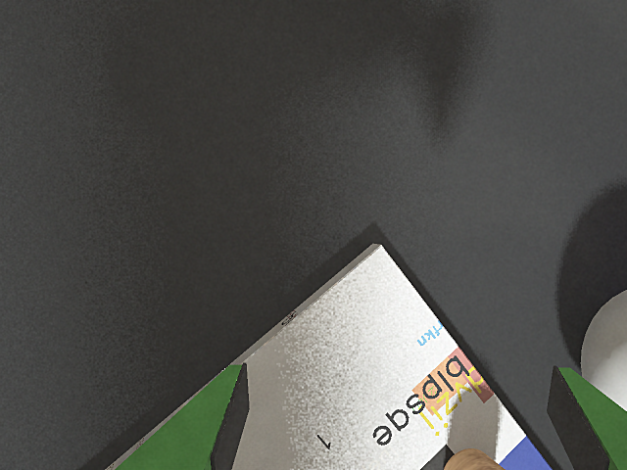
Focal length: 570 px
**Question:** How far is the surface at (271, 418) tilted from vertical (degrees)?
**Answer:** 90

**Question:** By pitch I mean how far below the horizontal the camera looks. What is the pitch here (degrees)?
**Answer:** 78

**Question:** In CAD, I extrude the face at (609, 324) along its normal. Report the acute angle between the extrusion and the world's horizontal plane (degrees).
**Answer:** 2

